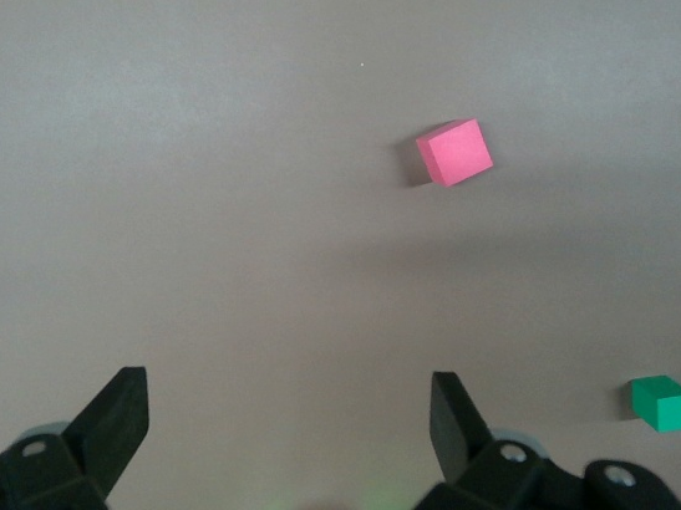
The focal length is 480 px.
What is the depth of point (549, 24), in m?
0.583
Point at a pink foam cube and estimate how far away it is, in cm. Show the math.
Location: (453, 149)
Edges: (443, 125), (466, 178)
Apparent size = √((466 - 443)² + (178 - 125)²) = 58 px
Actual size ≈ 6.6 cm
Distance from the camera = focal length · actual size / apparent size = 480 · 6.6 / 58 = 54.6 cm
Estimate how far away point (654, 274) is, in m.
0.646
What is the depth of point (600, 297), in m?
0.649
